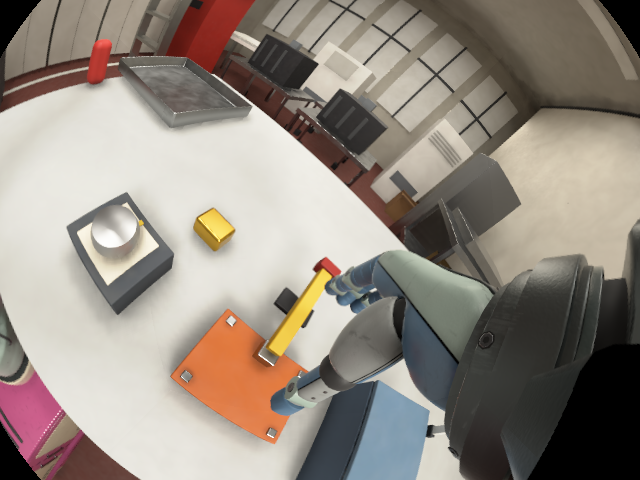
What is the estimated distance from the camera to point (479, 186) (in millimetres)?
1558

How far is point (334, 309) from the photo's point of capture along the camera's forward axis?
429 millimetres

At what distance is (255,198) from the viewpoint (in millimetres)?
466

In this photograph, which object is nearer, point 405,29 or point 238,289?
point 238,289

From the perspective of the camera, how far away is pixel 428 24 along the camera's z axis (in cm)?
273.8

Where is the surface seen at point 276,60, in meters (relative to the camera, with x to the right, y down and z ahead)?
(-0.503, -2.077, 1.945)

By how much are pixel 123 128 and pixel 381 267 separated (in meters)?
0.575

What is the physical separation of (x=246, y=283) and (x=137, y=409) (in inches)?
10.08

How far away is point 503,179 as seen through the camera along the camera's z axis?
1427mm

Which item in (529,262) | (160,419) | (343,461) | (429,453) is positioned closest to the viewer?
(160,419)

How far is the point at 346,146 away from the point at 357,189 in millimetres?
1193

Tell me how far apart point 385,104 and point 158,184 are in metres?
5.115

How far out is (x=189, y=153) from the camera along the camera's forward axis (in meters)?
0.409

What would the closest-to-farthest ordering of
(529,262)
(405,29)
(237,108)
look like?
(237,108)
(529,262)
(405,29)

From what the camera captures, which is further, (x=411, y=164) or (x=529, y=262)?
(x=411, y=164)

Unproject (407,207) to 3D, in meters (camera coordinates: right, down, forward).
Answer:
(1.341, -0.498, 3.198)

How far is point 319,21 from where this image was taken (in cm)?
345.1

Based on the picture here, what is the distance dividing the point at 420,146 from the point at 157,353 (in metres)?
3.636

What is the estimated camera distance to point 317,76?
3.044m

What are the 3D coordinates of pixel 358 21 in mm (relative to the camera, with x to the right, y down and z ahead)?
(870, -4939, 3220)

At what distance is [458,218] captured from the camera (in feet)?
4.298

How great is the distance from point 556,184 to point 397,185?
8.030 feet

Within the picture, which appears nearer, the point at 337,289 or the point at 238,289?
the point at 337,289
